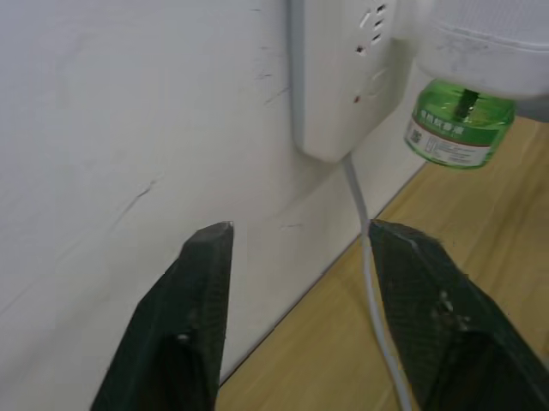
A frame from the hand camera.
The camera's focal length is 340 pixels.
Using depth, how far is the surface at 250,116 from the green liquid bottle seen at 461,122? No need to be exact.
4in.

Which is nearer to us in this shot, the surface at 90,102 or the surface at 371,56?
A: the surface at 90,102
B: the surface at 371,56
A

How far does the camera sit from the surface at 250,116?
A: 35in
B: 20in
C: 6in
D: 11in
C

The surface at 262,320 closer than 8in to the lens?
A: No
B: Yes
A

Estimate how far from the lens the green liquid bottle seen at 461,122 is.
A: 6in
B: 10in
A

Work out how far the surface at 264,104 is from the camera's viewpoint.
A: 13in
B: 7in
B

I need to know if the surface at 162,169 is closer than 8in to the camera.
A: Yes
B: No
A

